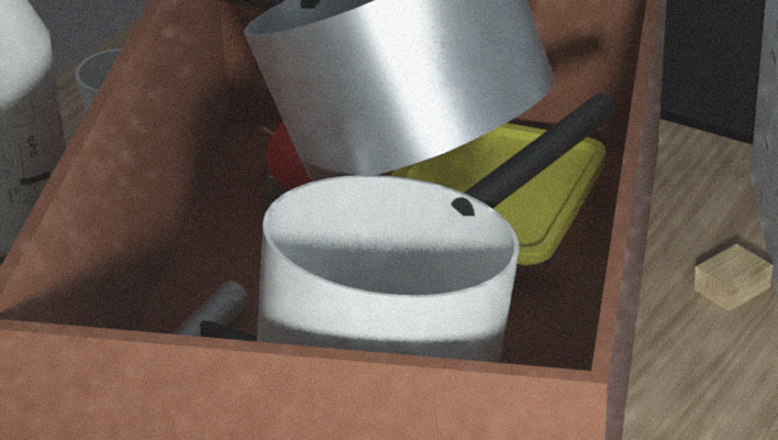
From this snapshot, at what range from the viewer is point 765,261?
1.650 meters

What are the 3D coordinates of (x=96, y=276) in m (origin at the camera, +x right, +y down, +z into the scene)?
(-0.215, 0.042, 1.513)

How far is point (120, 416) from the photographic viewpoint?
1.307m

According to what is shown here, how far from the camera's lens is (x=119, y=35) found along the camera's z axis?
202.7 centimetres

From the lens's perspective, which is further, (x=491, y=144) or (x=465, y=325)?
(x=491, y=144)

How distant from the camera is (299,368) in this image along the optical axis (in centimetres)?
125.8

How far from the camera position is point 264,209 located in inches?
69.53

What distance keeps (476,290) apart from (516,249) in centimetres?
6.4

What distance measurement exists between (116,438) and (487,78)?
352 mm

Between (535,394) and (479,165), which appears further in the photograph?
(479,165)

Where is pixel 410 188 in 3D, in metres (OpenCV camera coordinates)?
(0.015, -0.022, 1.433)

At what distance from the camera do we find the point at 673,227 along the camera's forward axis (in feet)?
5.682

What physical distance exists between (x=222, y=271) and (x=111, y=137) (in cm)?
21.1

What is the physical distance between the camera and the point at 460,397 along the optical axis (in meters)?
1.249

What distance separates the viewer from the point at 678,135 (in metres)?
1.850

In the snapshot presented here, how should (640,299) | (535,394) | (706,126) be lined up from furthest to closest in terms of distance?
(706,126)
(640,299)
(535,394)

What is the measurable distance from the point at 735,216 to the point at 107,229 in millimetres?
546

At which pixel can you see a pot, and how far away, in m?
(403, 257), 1.457 m
